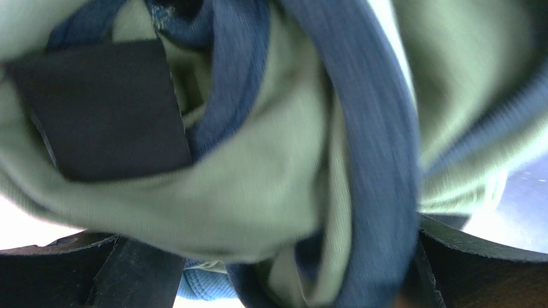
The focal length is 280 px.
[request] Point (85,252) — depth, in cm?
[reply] 6.4
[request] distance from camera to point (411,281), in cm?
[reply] 8.0
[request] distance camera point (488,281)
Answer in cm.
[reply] 5.5
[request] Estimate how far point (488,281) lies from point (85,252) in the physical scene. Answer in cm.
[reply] 8.7
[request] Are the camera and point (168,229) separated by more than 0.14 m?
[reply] No.
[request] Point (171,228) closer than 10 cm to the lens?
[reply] Yes.
